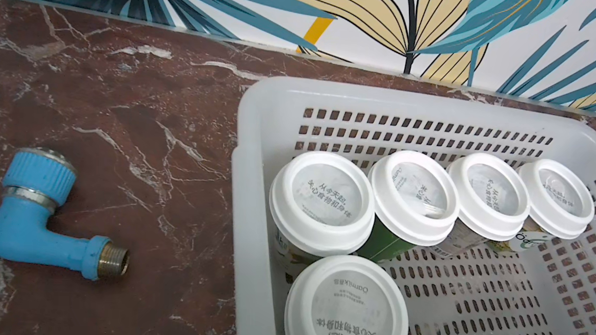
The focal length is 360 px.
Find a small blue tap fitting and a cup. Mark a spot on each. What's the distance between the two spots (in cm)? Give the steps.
Small blue tap fitting: pixel (9, 233), depth ~ 22.4 cm
Cup: pixel (347, 316), depth ~ 20.6 cm
Difference in the image plane ~ 21.6 cm
Depth difference = 22.4 - 20.6 = 1.8 cm
Straight-line distance = sqrt(difference in the image plane**2 + depth difference**2) = sqrt(21.6**2 + 1.8**2) = 21.7 cm
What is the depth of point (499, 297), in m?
0.335
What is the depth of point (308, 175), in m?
0.245
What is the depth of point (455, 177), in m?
0.286
